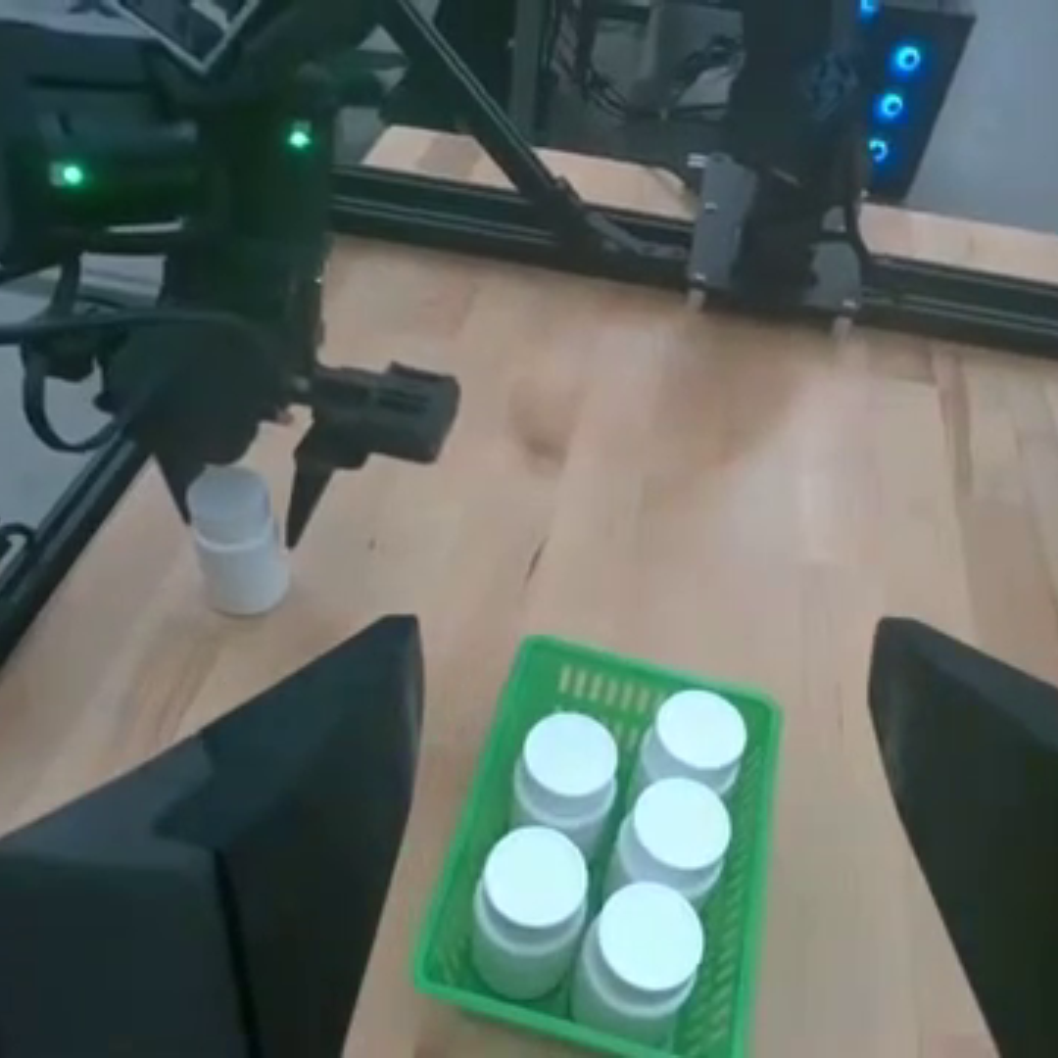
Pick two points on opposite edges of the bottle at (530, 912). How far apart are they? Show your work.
Physical size ≈ 3.7 cm
Edges: (474, 912), (583, 912)
Apparent size = 583 - 474 = 109 px
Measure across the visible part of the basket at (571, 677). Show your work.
Physical size ≈ 11.4 cm
Edges: (463, 814), (765, 894)
Apparent size = √((765 - 463)² + (894 - 814)²) = 312 px
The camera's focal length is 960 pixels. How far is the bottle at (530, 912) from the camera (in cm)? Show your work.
Depth = focal length · physical size / apparent size = 960 · 3.7 / 109 = 32.6 cm
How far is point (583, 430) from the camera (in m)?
0.598
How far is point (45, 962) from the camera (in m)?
0.042
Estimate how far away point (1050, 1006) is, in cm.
7.5
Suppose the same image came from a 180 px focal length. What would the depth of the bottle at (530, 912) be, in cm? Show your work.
Depth = focal length · physical size / apparent size = 180 · 3.7 / 109 = 6.1 cm
